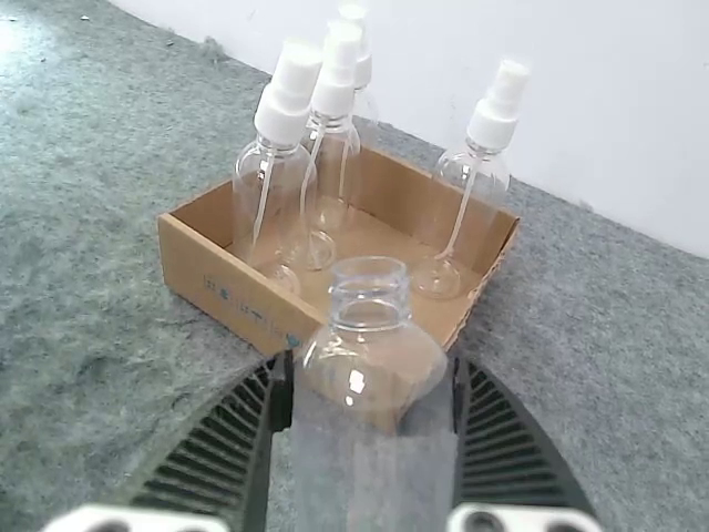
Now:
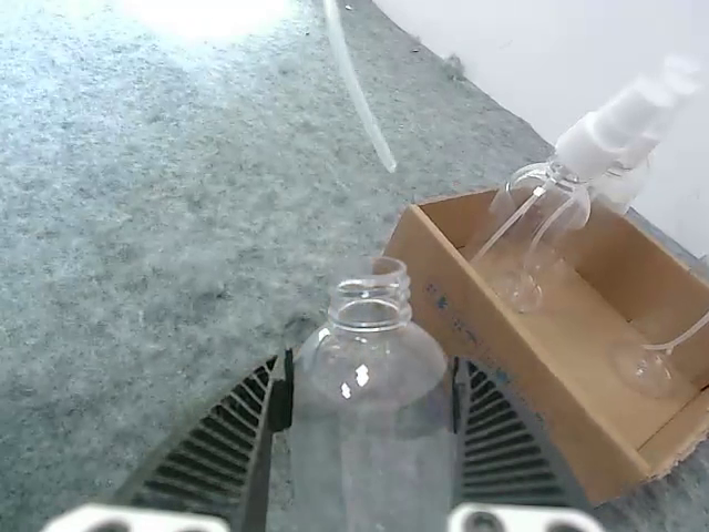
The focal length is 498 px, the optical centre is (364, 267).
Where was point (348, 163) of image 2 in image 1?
[117, 184]
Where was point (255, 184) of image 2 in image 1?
[12, 235]
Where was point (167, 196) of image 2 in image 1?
out of view
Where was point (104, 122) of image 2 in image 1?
out of view
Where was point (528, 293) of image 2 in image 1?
[324, 247]
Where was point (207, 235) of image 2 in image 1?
out of view
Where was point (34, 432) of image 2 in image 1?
out of view
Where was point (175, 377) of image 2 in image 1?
out of view
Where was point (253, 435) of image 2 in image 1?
on the gripper
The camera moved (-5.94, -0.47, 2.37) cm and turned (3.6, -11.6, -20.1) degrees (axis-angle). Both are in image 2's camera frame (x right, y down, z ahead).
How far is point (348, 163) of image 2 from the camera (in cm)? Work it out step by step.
In image 1: (117, 184)
Lens distortion: small
Without the rotation = (117, 184) rotated by (-3.6, 11.6, 20.1) degrees = (267, 163)
Shift in x = 267 - 348 = -81 px
Pixels from centre = 267 - 364 = -97 px
Depth = (focal length * move right - pixels from centre * move ahead) / shift = (498 * (-5.94) - (-97) * 2.37) / (-81) = (-2958.12 - (-229.89)) / (-81) = -2728.23 / (-81) = 33.7 cm
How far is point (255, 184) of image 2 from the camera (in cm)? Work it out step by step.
In image 1: (12, 235)
Lens distortion: small
Without the rotation = (12, 235) rotated by (-3.6, 11.6, 20.1) degrees = (169, 178)
Shift in x = 169 - 255 = -86 px
Pixels from centre = 169 - 364 = -195 px
Depth = (focal length * move right - pixels from centre * move ahead) / shift = (498 * (-5.94) - (-195) * 2.37) / (-86) = (-2958.12 - (-462.15)) / (-86) = -2495.97 / (-86) = 29.0 cm
